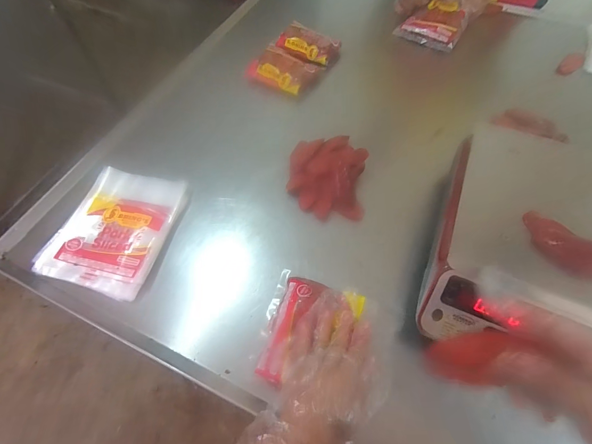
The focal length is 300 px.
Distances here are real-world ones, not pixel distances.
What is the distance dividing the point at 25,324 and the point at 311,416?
148.6 centimetres

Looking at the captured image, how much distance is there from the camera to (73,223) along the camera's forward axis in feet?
1.587

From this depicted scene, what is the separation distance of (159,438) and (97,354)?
406 millimetres

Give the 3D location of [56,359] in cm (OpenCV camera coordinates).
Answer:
(-94.7, 54.2, 119.5)

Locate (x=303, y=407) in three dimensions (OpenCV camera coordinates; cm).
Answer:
(0.7, 17.6, 28.6)

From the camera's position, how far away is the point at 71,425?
3.577ft

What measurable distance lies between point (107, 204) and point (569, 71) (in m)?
0.968

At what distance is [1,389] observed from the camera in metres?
1.156

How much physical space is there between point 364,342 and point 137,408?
1.152m

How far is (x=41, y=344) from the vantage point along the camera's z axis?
121.3 cm

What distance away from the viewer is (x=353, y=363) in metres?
0.316

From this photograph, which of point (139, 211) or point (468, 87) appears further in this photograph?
point (468, 87)

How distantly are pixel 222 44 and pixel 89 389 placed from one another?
4.214ft

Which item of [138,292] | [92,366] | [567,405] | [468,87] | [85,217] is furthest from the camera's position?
[92,366]

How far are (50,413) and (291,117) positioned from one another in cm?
138.1

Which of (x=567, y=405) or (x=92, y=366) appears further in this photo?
(x=92, y=366)

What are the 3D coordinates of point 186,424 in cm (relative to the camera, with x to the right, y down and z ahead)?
(-38.5, 71.3, 106.3)

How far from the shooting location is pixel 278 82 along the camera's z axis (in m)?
0.633

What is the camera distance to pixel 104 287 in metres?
0.429

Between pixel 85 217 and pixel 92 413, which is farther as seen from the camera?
pixel 92 413

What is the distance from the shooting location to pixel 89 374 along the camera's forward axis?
1164 mm

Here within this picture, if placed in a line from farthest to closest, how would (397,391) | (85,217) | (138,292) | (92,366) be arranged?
(92,366) → (85,217) → (138,292) → (397,391)

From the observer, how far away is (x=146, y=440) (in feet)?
3.464
